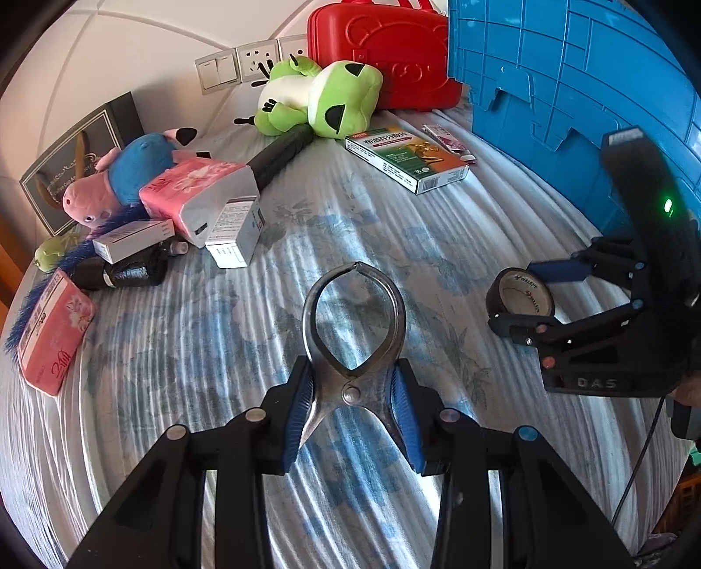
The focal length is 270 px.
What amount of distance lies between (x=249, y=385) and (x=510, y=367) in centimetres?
17.2

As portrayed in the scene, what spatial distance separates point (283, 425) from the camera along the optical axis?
72 mm

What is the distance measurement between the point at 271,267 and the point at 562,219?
320 millimetres

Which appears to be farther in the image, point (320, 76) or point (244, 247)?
point (320, 76)

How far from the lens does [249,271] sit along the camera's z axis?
0.21m

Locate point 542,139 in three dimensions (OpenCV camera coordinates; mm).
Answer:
(224, -181, 212)

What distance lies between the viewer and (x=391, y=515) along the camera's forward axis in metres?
0.11

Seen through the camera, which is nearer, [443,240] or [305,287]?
[305,287]

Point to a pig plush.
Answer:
[123,180]

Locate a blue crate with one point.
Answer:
[570, 66]

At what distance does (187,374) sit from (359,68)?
1.338 ft

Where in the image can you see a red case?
[386,57]

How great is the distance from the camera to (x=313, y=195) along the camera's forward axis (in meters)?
0.26

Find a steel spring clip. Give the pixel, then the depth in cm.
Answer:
(397, 307), 13.4 cm

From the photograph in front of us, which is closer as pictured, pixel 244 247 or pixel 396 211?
pixel 244 247

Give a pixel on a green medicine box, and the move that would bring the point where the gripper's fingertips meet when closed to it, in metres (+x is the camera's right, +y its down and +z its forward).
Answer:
[408,158], offset (0.066, -0.189, 0.138)

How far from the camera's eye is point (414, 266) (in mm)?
203

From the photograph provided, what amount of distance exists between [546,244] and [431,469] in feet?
0.81

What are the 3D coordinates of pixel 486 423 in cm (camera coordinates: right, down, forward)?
(8.3, 7.7, 13.4)

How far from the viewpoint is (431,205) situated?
0.25 meters

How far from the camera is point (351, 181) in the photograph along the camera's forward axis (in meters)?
0.27

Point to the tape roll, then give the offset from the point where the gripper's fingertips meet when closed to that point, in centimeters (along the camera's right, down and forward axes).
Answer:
(504,285), offset (11.5, -4.3, 4.4)

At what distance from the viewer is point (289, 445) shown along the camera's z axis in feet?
0.23
